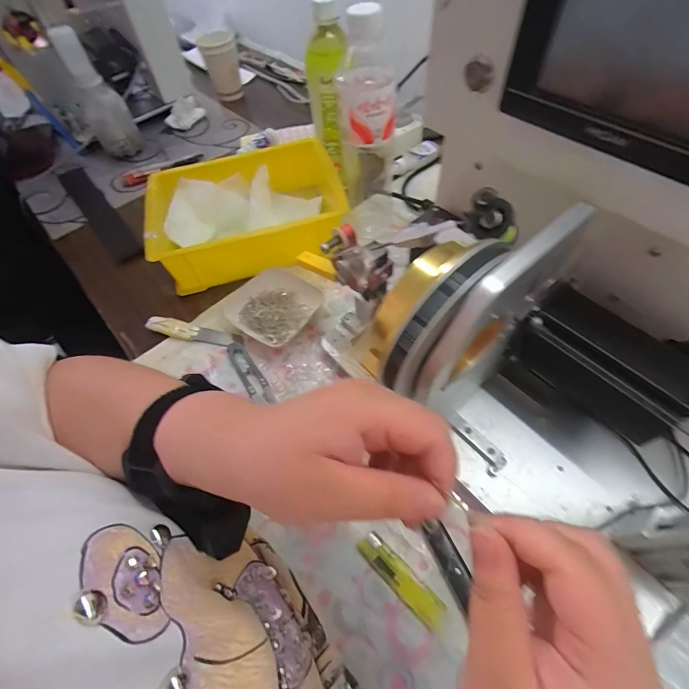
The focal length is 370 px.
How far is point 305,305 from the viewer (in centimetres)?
44.8

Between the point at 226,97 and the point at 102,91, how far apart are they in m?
0.242

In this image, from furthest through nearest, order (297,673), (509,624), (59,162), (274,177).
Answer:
(59,162), (274,177), (297,673), (509,624)

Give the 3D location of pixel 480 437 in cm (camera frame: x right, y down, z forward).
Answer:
(12.2, 8.3, 32.6)

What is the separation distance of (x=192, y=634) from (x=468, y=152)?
37.6 cm

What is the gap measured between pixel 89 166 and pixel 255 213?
36.6 centimetres

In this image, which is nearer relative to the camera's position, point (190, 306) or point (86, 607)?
point (86, 607)

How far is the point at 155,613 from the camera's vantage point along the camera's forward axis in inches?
6.84

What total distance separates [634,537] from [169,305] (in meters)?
0.508

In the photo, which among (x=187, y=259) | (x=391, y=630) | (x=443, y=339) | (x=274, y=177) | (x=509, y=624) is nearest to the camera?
(x=509, y=624)

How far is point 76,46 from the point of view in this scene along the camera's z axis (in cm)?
55.7

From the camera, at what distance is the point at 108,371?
10.46 inches

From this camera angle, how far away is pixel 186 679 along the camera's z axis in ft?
0.573

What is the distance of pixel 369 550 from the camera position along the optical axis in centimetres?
30.2

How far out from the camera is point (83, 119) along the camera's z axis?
25.55 inches

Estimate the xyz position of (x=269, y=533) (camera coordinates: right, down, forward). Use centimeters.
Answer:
(-6.5, 16.5, 31.9)

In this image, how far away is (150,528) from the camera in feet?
0.682

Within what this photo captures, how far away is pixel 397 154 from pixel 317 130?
143 millimetres

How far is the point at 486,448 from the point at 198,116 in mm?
761

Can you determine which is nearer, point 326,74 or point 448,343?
point 448,343

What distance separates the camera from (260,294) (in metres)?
0.455

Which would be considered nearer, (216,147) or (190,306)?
(190,306)

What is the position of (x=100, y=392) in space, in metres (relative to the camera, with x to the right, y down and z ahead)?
(-0.166, 0.033, 0.249)
